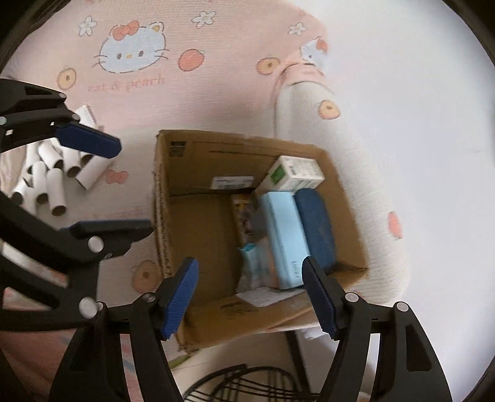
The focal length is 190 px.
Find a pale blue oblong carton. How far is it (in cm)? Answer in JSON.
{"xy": [286, 235], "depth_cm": 28.8}
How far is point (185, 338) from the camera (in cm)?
13.4
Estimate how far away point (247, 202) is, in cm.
39.5
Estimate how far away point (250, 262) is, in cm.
33.1
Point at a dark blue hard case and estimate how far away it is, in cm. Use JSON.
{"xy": [316, 227], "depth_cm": 30.6}
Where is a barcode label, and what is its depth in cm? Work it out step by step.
Position in the image: (232, 183)
Opposite edges: (211, 183), (252, 182)
Apparent size = sqrt((252 - 211)^2 + (183 - 182)^2) = 41 px
Physical size: about 7.8 cm
Depth = focal length * physical size / apparent size = 190 * 7.8 / 41 = 36.1 cm
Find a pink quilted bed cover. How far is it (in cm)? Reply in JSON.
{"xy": [192, 102], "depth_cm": 47.9}
